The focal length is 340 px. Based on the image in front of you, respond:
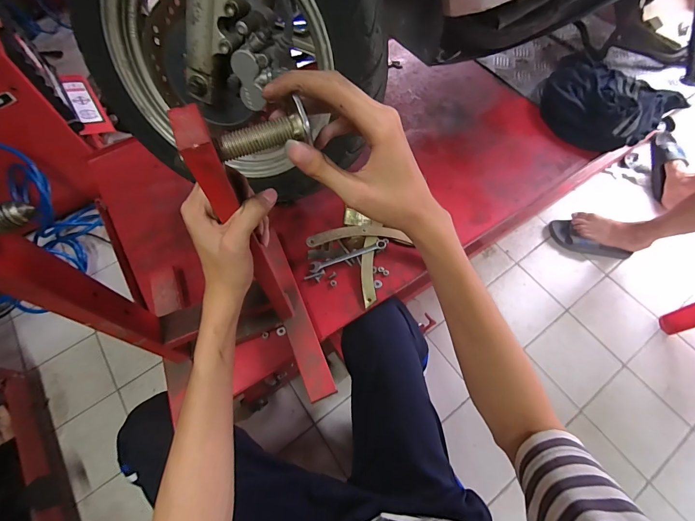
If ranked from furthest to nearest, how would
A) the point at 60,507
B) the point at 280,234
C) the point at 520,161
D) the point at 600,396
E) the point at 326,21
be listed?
the point at 600,396
the point at 60,507
the point at 520,161
the point at 280,234
the point at 326,21

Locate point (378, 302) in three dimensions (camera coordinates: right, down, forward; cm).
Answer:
(5.1, 7.0, 56.5)

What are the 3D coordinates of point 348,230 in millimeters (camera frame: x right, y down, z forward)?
(2, -53, 593)

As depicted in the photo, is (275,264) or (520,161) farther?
(520,161)

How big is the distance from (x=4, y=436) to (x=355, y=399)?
2.946 ft

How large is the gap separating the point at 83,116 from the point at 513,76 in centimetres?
132.2

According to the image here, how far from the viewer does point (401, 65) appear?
2.855ft

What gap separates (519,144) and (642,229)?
637 mm

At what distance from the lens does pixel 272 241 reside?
596mm

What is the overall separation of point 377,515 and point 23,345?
118.4cm

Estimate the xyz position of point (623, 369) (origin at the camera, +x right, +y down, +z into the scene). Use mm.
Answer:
(800, 317, 1000)

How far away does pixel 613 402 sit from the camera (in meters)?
0.962

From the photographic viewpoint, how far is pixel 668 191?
4.135 ft

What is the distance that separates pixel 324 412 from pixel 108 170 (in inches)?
30.43

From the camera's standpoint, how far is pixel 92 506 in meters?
0.884

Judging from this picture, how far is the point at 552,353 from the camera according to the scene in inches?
40.03

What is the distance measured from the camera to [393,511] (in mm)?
510

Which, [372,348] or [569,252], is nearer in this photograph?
[372,348]

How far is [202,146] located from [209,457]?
0.852 feet

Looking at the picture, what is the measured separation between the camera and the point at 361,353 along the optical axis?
558 millimetres

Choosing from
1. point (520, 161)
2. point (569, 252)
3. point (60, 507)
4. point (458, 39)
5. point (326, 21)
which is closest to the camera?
point (326, 21)

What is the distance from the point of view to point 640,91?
74.3cm

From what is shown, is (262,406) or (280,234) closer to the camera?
(280,234)
